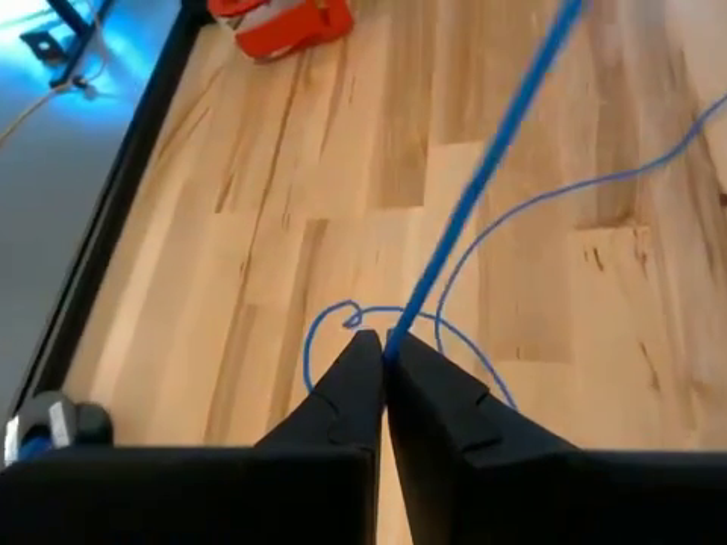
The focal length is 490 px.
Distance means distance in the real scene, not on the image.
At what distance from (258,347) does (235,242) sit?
95 millimetres

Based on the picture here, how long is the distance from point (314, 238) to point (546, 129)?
0.584 ft

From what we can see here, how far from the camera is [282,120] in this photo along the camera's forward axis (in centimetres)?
43.5

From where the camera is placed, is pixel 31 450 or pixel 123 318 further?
pixel 123 318

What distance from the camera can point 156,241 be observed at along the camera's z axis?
1.348ft

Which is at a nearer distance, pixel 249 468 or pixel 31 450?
pixel 249 468

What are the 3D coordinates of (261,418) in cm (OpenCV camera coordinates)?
(-6.5, 9.3, 30.6)

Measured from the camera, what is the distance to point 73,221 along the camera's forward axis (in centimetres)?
184.4

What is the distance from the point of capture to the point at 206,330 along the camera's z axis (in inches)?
13.81

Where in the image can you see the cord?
[408,321]

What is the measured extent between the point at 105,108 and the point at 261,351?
7.623 ft

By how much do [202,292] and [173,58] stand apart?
1.015 feet

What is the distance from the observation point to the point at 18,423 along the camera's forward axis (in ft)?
1.041

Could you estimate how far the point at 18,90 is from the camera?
8.406 feet

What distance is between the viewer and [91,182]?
1941 mm

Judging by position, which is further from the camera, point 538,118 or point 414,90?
point 414,90

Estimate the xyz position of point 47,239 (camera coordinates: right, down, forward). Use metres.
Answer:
(-1.243, -0.129, 1.841)

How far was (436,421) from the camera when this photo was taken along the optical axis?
6.9 cm
